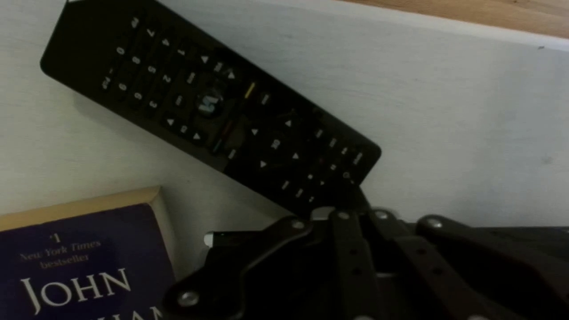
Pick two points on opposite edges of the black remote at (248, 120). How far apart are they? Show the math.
Real size ~ 15.9 cm
Edge pixels: (60, 15), (360, 183)
Apparent size = sqrt((360 - 60)**2 + (183 - 15)**2) = 344 px
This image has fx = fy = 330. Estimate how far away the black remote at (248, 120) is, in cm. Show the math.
Distance = focal length * real size / apparent size = 330 * 15.9 / 344 = 15.3 cm
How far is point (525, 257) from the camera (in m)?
0.100
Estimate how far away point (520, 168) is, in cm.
20.7
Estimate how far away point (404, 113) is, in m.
0.192
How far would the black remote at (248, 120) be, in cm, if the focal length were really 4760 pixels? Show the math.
Distance = focal length * real size / apparent size = 4760 * 15.9 / 344 = 220.0 cm
